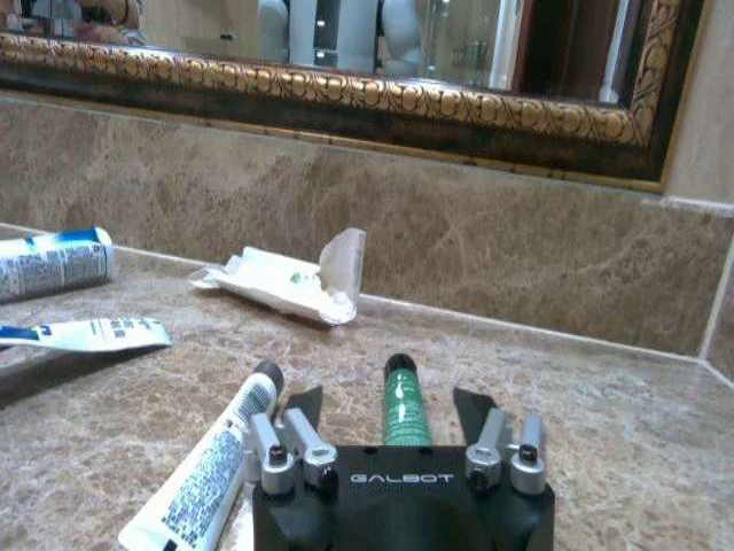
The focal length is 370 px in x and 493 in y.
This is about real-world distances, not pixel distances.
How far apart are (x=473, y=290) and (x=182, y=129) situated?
14.24 inches

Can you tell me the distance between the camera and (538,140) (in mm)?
373

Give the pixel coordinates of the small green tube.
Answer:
[400, 411]

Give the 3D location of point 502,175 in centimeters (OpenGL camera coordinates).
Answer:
(14.0, 8.3, -38.9)

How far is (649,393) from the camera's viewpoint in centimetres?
32.3

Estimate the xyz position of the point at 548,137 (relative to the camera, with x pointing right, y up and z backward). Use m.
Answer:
(0.179, 0.108, -0.370)

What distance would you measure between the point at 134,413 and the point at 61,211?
0.38 metres

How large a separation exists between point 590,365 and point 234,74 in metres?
0.42

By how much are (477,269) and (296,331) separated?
7.97 inches

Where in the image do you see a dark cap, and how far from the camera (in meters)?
(271,372), 0.255 meters

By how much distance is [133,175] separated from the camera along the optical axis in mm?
454

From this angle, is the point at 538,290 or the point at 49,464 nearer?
the point at 49,464

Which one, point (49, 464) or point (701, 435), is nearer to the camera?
point (49, 464)

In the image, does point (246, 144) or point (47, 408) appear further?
point (246, 144)

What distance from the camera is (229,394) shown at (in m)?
0.26

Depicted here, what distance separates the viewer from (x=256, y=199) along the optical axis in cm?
43.5

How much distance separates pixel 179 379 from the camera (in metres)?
0.26

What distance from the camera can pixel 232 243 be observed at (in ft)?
1.47

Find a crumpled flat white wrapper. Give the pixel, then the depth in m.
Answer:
(288, 282), 0.368 m

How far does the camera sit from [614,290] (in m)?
0.39
